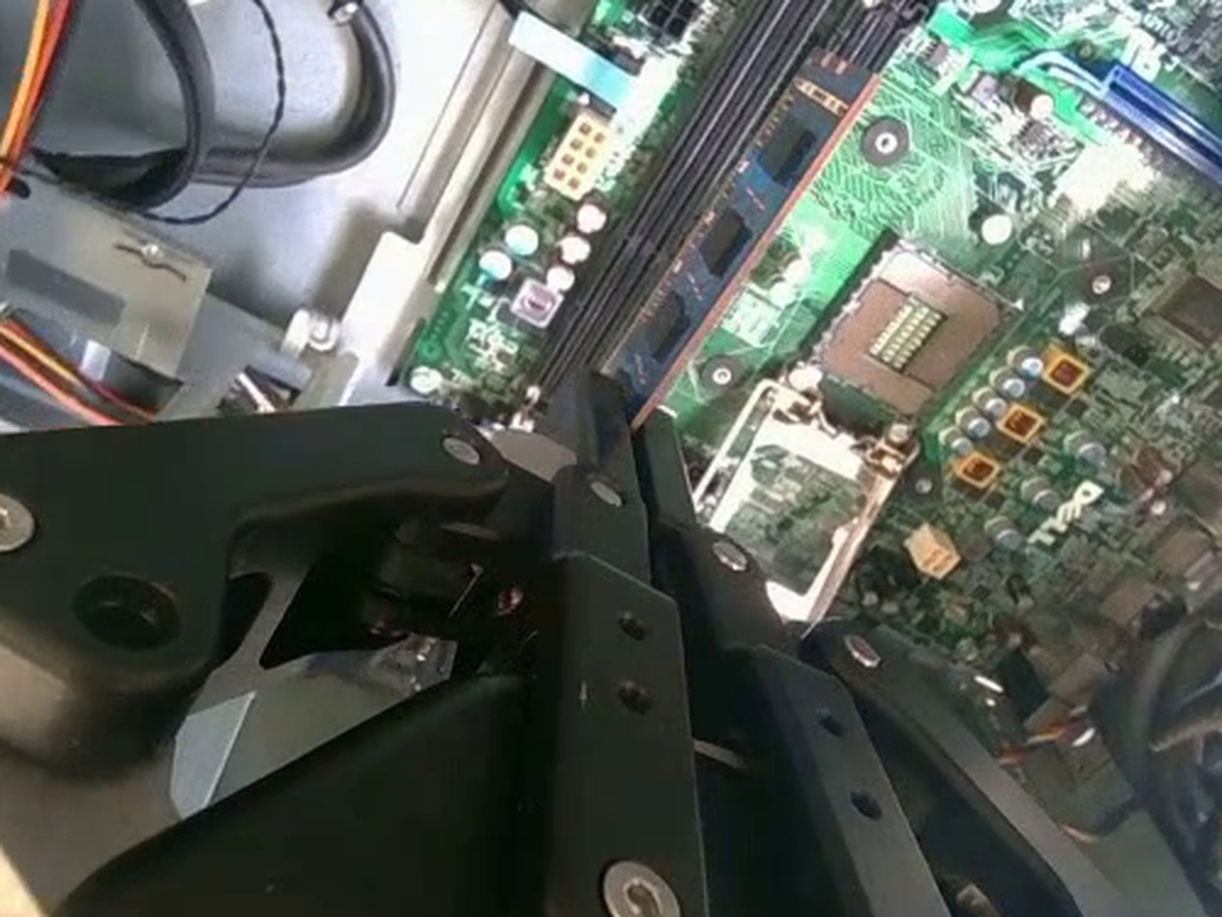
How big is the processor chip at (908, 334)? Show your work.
Actual size ≈ 3.9 cm
Opposite edges: (865, 393), (952, 275)
Size in the image = sqrt((952 - 865)^2 + (393 - 275)^2) = 147 px
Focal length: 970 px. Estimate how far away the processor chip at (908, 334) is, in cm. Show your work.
Distance = focal length * actual size / size in the image = 970 * 3.9 / 147 = 25.7 cm
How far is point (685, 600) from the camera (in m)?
0.114
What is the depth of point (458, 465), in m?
0.109
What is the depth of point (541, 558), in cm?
10.6
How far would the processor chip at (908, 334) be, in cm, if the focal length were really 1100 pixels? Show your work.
Distance = focal length * actual size / size in the image = 1100 * 3.9 / 147 = 29.2 cm
